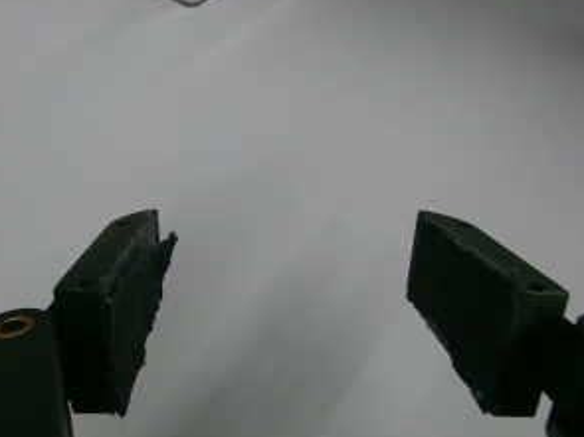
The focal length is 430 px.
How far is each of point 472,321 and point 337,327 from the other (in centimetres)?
10.3

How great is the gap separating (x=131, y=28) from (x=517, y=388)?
282 mm

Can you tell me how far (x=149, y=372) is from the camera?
0.162 m

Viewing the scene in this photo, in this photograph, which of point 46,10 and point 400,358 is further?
point 46,10

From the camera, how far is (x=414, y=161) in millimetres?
236

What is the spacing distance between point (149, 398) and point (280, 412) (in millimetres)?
49

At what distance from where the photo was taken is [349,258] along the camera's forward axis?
20.0cm

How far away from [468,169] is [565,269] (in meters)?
0.065

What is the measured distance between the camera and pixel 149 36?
10.44 inches

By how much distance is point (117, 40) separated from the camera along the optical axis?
260mm

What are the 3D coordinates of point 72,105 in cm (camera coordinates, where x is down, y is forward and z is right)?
(-6.3, 22.8, -12.3)

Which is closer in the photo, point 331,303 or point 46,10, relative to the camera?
point 331,303

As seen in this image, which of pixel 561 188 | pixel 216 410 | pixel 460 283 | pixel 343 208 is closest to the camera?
pixel 460 283

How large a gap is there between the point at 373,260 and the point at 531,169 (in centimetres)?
11.1

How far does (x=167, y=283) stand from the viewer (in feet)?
0.595

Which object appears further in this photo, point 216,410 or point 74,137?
point 74,137

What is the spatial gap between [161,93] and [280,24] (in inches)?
3.92

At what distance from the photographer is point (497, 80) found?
0.917 ft

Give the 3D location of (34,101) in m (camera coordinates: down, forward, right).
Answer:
(-0.065, 0.226, -0.144)

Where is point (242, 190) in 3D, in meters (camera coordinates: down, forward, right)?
(-0.014, 0.212, -0.025)

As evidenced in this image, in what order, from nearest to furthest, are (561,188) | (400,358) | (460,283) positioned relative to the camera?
(460,283) → (400,358) → (561,188)

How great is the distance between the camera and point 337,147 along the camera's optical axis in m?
0.235

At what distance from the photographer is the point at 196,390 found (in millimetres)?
161
